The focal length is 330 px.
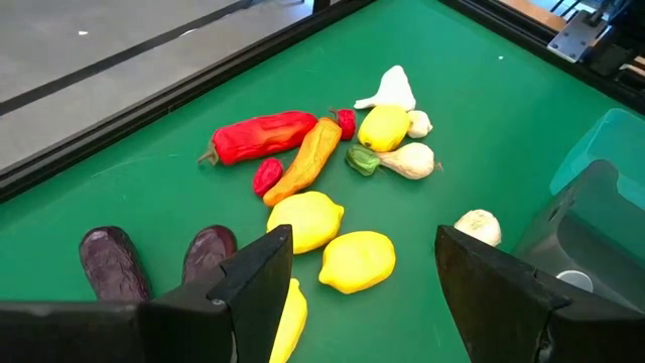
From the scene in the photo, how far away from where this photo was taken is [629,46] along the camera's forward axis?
0.481 meters

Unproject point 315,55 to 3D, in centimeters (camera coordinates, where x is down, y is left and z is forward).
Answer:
(-17.9, 1.3, 45.4)

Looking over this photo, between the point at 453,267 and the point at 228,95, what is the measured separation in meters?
0.366

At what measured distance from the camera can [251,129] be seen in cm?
33.1

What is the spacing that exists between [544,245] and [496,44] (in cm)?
40.0

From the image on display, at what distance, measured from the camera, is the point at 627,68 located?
510mm

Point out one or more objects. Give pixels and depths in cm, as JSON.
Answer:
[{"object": "shiny red pepper", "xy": [257, 135], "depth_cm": 33.1}]

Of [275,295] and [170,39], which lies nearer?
[275,295]

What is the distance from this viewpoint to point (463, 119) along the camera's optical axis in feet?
1.410

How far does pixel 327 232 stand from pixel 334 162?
106mm

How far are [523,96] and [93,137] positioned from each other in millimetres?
550

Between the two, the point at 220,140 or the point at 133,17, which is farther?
the point at 133,17

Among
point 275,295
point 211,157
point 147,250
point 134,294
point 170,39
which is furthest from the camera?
point 170,39

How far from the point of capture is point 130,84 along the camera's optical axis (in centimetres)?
144.8

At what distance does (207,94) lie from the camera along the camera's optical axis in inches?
15.32

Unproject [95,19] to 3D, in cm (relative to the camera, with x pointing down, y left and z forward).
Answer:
(-83.6, 116.9, 163.8)

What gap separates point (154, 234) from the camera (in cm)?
29.4

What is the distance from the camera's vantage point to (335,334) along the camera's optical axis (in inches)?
10.62
